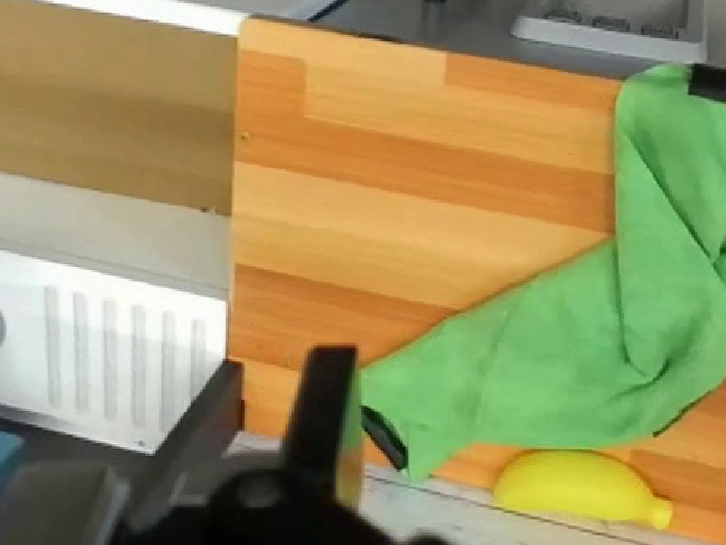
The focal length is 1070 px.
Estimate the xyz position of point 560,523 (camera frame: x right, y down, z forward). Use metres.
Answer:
(0.112, 0.142, 0.597)

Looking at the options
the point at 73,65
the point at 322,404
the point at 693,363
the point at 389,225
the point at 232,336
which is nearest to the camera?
the point at 322,404

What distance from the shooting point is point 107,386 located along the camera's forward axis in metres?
0.68

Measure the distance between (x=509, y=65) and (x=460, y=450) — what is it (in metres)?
0.22

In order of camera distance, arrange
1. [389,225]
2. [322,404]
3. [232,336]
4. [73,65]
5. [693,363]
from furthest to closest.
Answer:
[73,65]
[232,336]
[389,225]
[693,363]
[322,404]

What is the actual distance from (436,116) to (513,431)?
0.17m

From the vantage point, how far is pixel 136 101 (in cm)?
69.0

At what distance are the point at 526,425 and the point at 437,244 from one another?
10.7 centimetres

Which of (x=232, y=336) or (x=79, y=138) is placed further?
(x=79, y=138)

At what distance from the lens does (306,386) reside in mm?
144

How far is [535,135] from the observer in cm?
51.7

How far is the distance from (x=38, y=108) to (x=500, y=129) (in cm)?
34.1

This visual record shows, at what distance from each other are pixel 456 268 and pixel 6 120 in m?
0.34

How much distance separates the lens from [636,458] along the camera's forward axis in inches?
22.63

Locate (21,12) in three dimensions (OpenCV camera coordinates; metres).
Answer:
(-0.209, -0.161, 0.687)

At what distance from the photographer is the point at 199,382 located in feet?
2.15

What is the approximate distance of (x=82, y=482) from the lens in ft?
0.38

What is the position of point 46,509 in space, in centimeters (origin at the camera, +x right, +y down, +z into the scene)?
(-3.2, 2.4, 11.3)

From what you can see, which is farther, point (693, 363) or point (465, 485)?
point (465, 485)

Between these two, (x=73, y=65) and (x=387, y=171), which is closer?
(x=387, y=171)

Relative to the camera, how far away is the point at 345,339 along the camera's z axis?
611 millimetres

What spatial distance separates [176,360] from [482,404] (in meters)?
0.20

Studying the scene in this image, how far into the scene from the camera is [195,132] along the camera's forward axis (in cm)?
69.0
